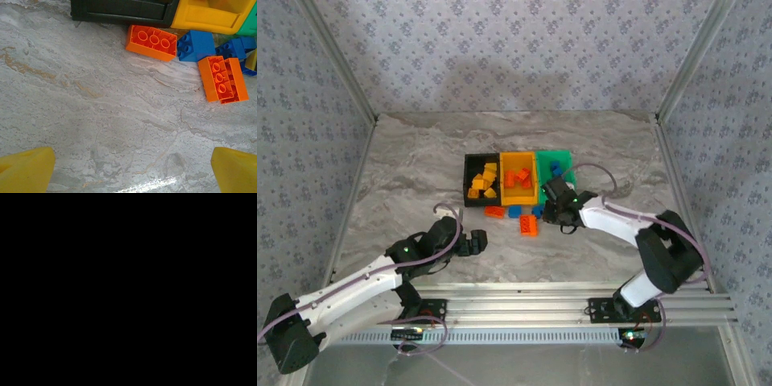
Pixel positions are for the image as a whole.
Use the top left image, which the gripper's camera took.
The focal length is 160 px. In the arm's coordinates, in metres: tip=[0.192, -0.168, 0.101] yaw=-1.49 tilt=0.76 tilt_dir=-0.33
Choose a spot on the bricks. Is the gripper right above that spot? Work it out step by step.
Bricks: at (151, 39)
Going straight down, the gripper lands at: (104, 146)
Error right in the image ≈ 0.052 m
Error up in the image ≈ 0.131 m
Image right, in the arm's axes = (cos(yaw), sin(yaw)) = (cos(-1.49), sin(-1.49)) = (0.081, -0.997)
Image up, in the arm's axes = (-sin(yaw), cos(yaw)) = (0.997, 0.081)
Move = error right * image right + error up * image up = 0.052 * (0.081, -0.997) + 0.131 * (0.997, 0.081) = (0.135, -0.041) m
New position = tip + move = (0.192, -0.168) + (0.135, -0.041) = (0.327, -0.209) m
Length of the move = sqrt(0.135^2 + (-0.041)^2) = 0.141 m
Lined up (within 0.02 m)? 0.141 >= 0.02, so no
